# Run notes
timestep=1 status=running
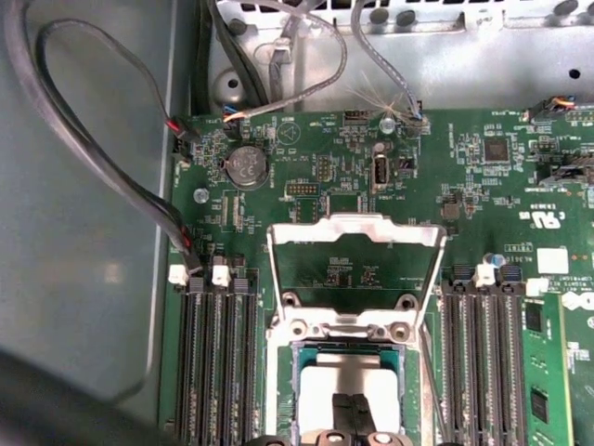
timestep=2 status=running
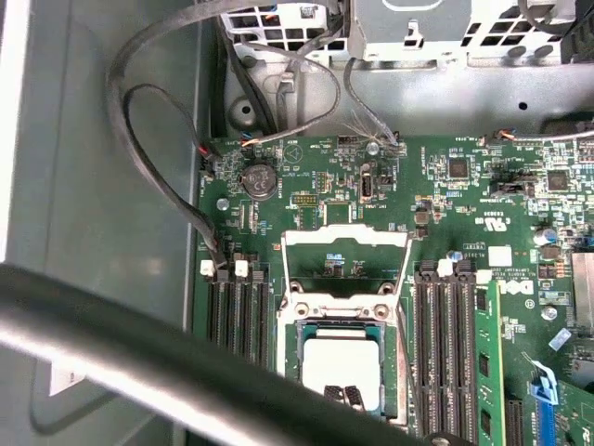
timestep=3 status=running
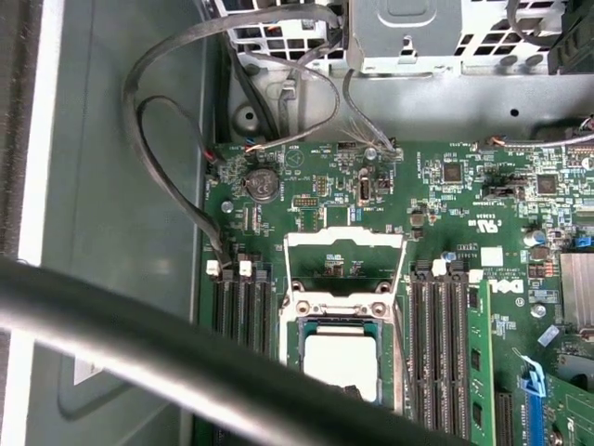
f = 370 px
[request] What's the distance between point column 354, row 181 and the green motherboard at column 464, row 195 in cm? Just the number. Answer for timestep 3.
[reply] 7.0
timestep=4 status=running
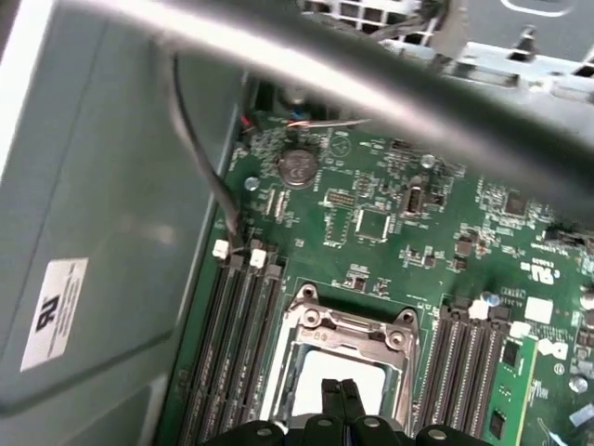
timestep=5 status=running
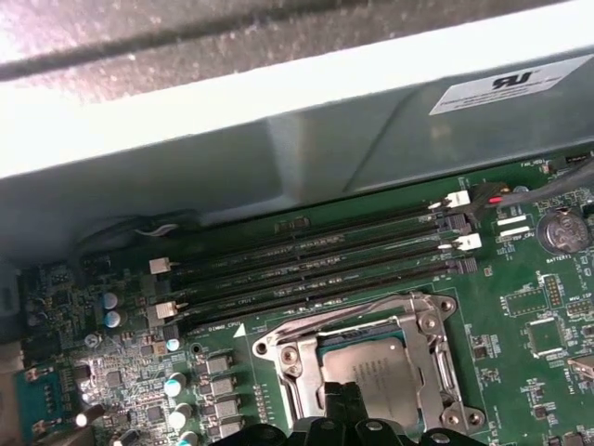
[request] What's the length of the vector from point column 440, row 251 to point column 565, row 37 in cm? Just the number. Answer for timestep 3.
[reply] 12.8
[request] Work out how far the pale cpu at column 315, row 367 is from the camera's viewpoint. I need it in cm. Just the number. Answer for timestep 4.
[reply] 19.1
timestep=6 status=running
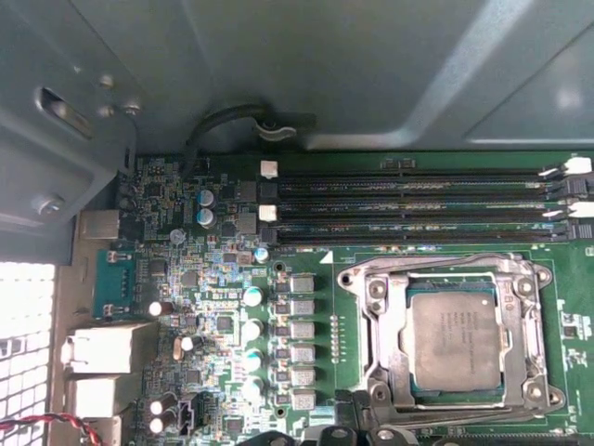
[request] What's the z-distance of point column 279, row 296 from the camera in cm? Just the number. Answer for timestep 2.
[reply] 22.2
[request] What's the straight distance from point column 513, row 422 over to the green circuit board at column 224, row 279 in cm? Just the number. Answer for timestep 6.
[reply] 14.9
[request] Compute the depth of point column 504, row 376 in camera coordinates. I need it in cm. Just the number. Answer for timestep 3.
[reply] 21.8
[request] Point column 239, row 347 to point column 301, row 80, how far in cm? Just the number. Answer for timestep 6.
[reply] 12.0
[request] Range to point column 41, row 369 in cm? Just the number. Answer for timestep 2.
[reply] 10.8
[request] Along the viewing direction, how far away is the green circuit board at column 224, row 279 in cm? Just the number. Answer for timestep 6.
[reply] 17.7
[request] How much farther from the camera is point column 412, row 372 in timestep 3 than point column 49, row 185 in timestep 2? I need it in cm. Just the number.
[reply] 11.0
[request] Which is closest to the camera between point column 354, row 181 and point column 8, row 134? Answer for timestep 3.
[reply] point column 8, row 134
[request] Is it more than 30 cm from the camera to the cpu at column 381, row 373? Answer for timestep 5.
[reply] no
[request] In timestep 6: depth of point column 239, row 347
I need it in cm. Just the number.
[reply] 17.2
